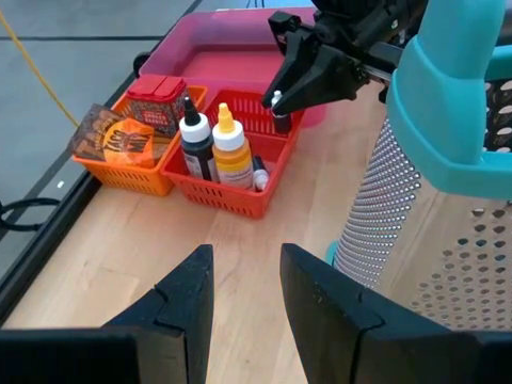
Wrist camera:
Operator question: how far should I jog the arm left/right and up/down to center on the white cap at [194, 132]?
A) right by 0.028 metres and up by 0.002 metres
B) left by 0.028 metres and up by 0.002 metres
B
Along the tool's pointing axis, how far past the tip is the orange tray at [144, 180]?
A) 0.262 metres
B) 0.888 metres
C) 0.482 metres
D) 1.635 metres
A
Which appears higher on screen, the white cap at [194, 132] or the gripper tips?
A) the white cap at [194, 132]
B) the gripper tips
A
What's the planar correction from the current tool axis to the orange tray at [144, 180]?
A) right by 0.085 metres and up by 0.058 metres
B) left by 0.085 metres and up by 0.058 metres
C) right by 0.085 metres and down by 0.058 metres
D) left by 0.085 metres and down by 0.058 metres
D
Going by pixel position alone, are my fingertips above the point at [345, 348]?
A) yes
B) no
A
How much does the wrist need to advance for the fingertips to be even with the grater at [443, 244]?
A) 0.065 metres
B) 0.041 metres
B
